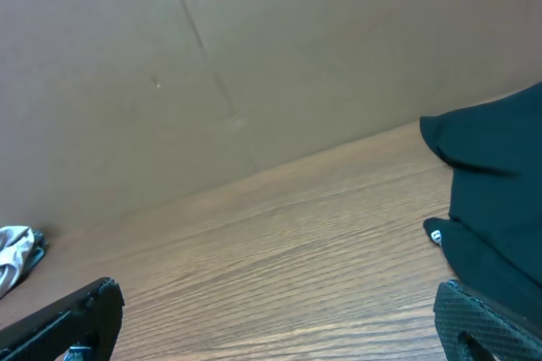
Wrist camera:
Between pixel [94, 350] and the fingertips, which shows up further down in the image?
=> Pixel [94, 350]
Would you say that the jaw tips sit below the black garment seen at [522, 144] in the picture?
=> Yes
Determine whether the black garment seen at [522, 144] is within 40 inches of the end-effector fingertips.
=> Yes
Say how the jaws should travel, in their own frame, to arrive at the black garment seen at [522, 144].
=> Right: 11.5 inches / down: 2.5 inches / forward: 12.1 inches
